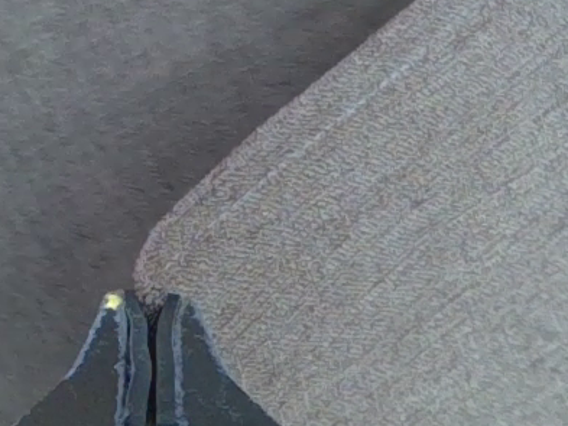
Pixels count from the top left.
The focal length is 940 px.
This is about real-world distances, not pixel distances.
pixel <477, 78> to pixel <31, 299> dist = 4.9 inches
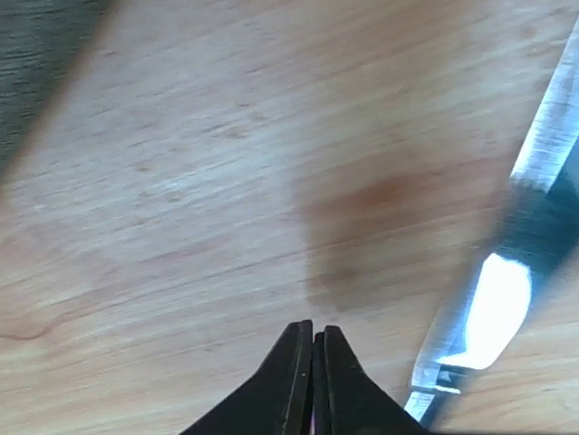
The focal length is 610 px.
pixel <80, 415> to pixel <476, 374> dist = 4.9 inches
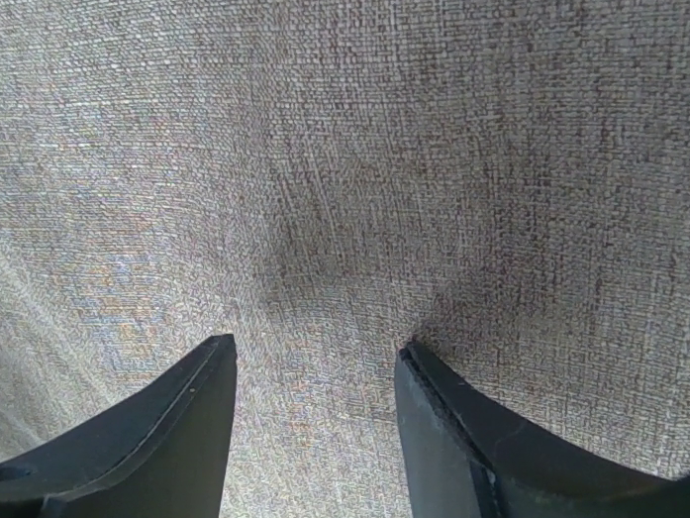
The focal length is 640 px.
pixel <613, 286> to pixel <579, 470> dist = 2.3 inches
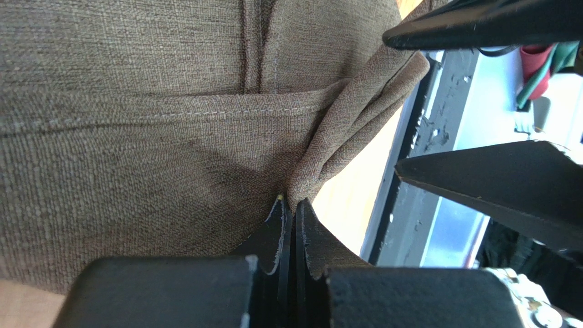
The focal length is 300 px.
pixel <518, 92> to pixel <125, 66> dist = 30.5 inches
